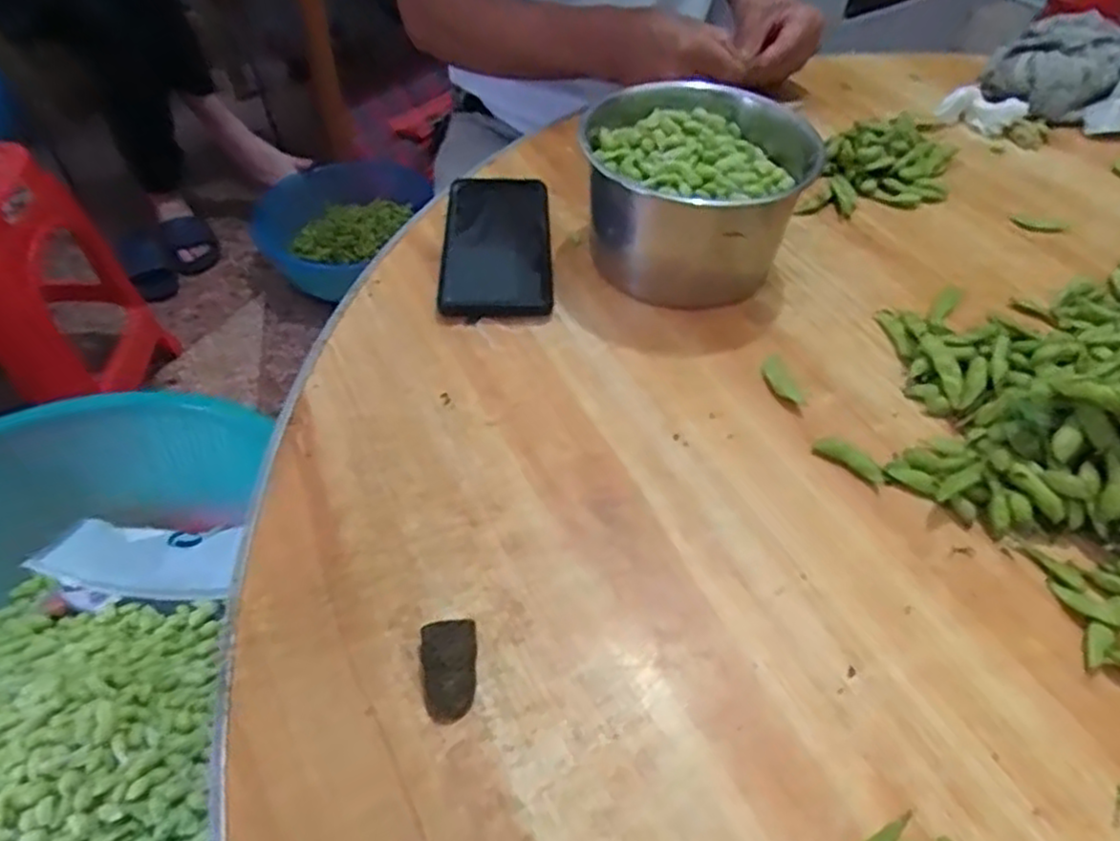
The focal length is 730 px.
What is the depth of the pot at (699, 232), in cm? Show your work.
Opposite edges: (580, 148), (824, 148)
Physical size across the view ~ 16.8 cm
Size in pixels = 824 - 580 = 244 px
Depth = focal length * physical size / size in pixels = 730 * 16.8 / 244 = 50.3 cm
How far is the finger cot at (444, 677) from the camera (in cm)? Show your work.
Opposite edges: (445, 620), (453, 722)
Physical size across the view ~ 4.5 cm
Size in pixels = sqrt((453 - 445)**2 + (722 - 620)**2) = 102 px
Depth = focal length * physical size / size in pixels = 730 * 4.5 / 102 = 32.2 cm
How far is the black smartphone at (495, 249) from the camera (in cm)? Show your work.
Opposite edges: (495, 178), (495, 317)
Physical size across the view ~ 10.1 cm
Size in pixels = 317 - 178 = 139 px
Depth = focal length * physical size / size in pixels = 730 * 10.1 / 139 = 53.0 cm
